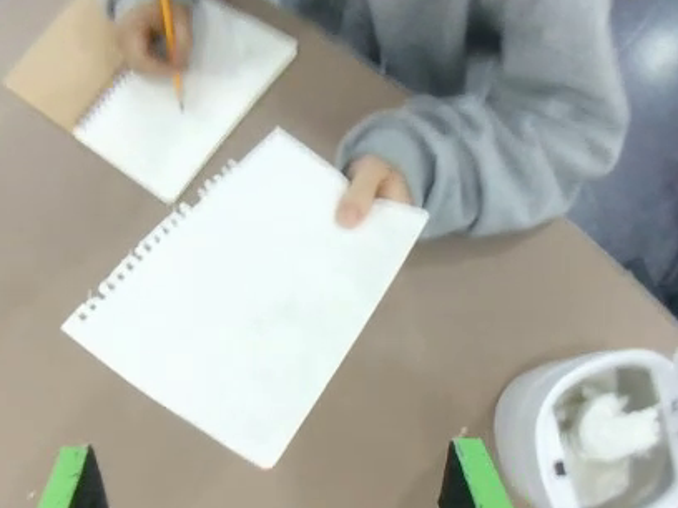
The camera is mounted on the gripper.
what's the gap in depth from the smooth sheet at pixel (243,293) to the spot at (564,186)
No need to be exact.
approximately 0.18 m
Depth estimate for the wad, please. No need to be exact.
approximately 0.40 m
Distance between the spot at (441,357) and the spot at (245,211) please
No need to be exact.
approximately 0.24 m
Give me the depth of the open bin. No need to be exact.
approximately 0.45 m
